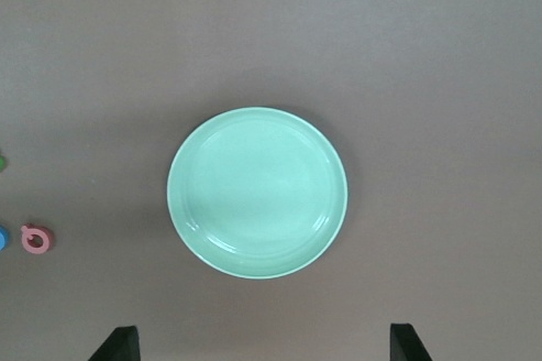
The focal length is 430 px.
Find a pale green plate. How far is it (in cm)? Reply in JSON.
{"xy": [257, 178], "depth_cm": 48.8}
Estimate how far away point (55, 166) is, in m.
0.484
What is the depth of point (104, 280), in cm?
52.2
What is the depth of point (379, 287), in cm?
53.0
